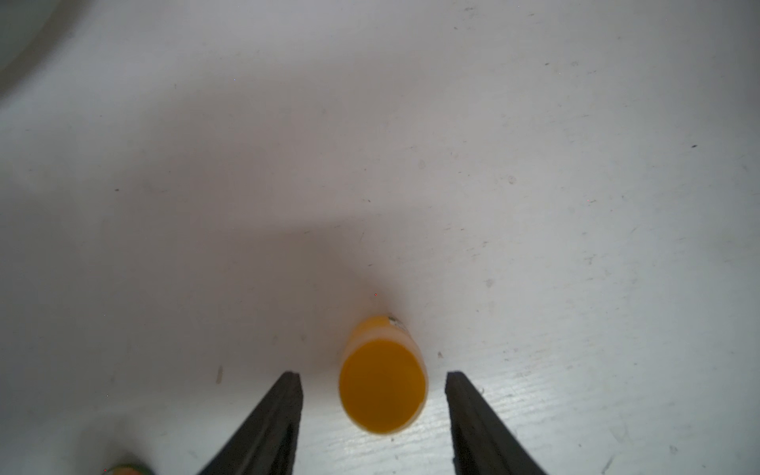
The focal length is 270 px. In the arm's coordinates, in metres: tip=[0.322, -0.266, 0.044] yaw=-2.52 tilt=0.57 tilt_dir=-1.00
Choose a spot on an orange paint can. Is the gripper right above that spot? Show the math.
Orange paint can: pixel (382, 390)
Where the gripper would land: (375, 382)
Gap right in the image ≈ 0.003 m
Gap up in the image ≈ -0.003 m
Image right, in the arm's axes = (cos(yaw), sin(yaw)) = (cos(-2.52), sin(-2.52)) = (-0.813, -0.582)
Image up, in the arm's axes = (-sin(yaw), cos(yaw)) = (0.582, -0.813)
Move = gap right * image right + gap up * image up = 0.003 * (-0.813, -0.582) + (-0.003) * (0.582, -0.813) = (-0.004, 0.001) m
Target = tip + move = (0.322, -0.266) + (-0.004, 0.001) = (0.318, -0.265) m
Length of the move = sqrt((-0.004)^2 + 0.001^2) = 0.004 m
Lined up (within 0.02 m)? 0.004 < 0.02, so yes
